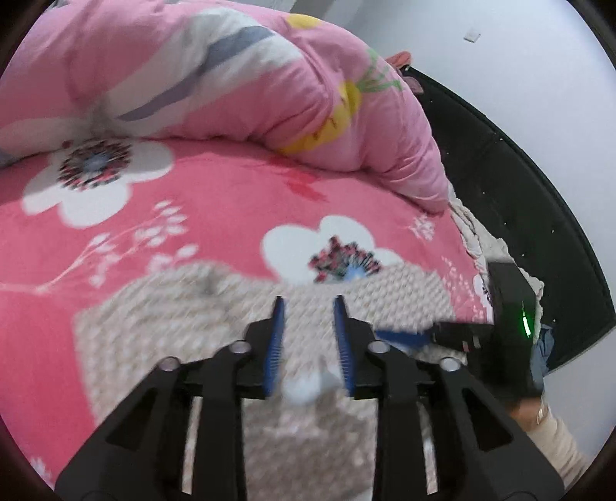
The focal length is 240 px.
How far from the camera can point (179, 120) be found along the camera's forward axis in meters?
0.263

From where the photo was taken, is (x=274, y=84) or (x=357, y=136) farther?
(x=357, y=136)

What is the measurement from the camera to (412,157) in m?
0.470

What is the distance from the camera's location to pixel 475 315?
1.288 ft

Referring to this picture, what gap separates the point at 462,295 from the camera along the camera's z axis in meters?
0.406

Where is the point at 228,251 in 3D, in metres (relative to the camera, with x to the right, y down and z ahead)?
(-0.085, 0.006, 0.238)

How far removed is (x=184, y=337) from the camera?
5.67 inches

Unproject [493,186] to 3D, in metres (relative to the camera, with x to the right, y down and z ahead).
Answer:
(0.709, -0.228, 0.685)

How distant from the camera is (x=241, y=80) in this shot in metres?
0.249

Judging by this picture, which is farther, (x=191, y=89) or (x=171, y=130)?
(x=171, y=130)

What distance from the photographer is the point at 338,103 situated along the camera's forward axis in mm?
323

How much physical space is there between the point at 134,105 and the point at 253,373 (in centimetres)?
33.4

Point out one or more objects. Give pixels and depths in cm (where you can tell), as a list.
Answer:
- beige sleeve (554,439)
- rolled pink quilt (231,77): 24.1 cm
- pink flowered blanket (212,200): 26.8 cm

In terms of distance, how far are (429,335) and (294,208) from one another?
0.236m

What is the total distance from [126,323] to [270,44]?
0.360 metres

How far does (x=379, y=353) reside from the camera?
7.4 centimetres

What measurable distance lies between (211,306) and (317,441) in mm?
131

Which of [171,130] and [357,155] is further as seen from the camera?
[357,155]
